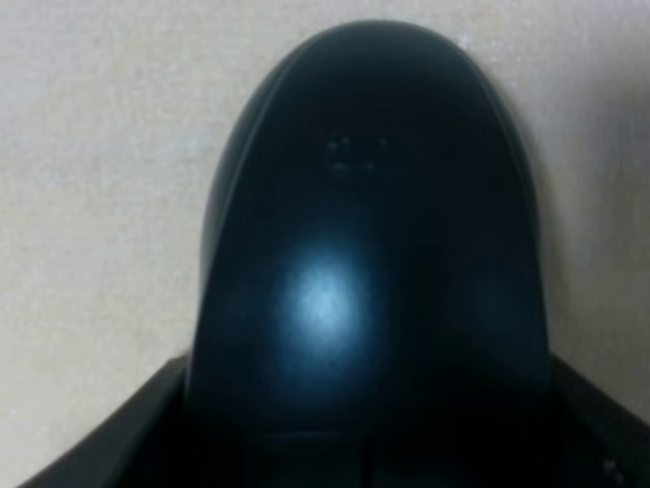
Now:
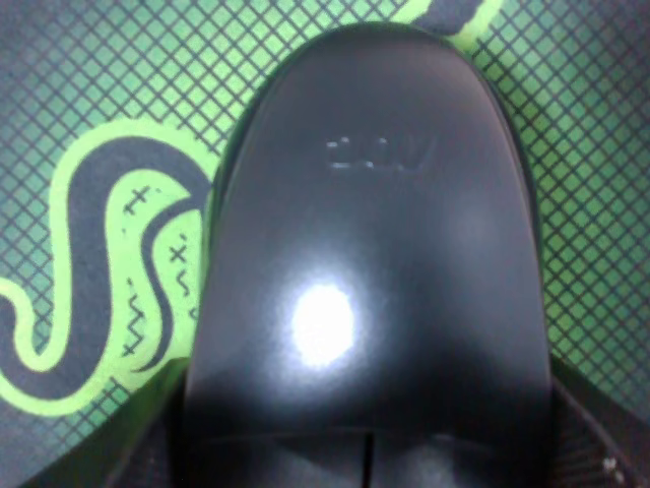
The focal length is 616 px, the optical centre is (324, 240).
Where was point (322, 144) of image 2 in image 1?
moved
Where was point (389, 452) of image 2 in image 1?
moved
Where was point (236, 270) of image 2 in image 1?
moved
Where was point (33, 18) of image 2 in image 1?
out of view
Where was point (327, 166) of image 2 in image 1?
moved
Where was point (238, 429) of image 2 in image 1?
moved
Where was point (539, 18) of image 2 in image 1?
out of view
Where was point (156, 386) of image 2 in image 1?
on the gripper
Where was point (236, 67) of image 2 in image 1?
out of view
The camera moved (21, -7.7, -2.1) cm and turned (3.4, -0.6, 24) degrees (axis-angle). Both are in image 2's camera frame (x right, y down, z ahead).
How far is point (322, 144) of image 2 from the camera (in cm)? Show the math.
In image 1: it moved, so can't triangulate
Estimated depth ≈ 9.1 cm
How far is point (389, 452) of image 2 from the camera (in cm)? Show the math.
In image 1: it moved, so can't triangulate
Estimated depth ≈ 8.8 cm
